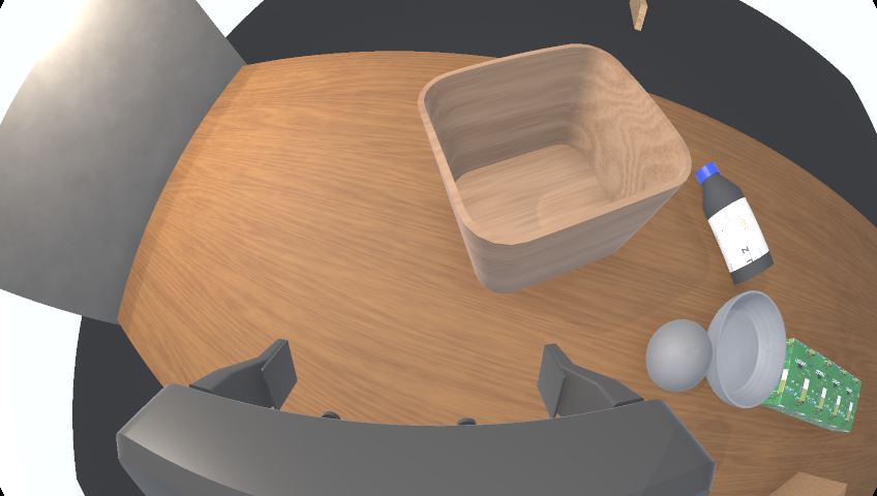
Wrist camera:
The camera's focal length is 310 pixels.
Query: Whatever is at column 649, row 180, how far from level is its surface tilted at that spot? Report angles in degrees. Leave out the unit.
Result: 90
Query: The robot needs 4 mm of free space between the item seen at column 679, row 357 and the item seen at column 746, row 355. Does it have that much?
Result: yes
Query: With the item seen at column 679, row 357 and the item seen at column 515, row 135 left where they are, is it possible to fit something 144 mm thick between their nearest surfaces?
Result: no
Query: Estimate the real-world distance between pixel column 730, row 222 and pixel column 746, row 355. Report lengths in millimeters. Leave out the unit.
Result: 150
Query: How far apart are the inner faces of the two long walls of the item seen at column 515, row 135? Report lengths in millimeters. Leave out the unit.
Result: 136
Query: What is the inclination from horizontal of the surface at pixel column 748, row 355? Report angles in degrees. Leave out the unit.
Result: 0
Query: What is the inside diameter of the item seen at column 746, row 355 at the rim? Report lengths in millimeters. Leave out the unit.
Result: 114
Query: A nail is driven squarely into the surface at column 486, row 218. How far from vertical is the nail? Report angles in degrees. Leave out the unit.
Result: 0
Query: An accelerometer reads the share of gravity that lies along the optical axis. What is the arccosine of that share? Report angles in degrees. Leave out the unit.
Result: 21
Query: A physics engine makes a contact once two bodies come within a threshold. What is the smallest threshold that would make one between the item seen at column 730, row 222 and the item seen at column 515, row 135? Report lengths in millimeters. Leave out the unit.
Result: 107
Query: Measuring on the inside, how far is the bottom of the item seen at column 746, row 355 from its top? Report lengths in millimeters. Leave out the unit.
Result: 37
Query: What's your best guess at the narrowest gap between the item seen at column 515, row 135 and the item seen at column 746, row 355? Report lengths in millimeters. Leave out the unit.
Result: 127
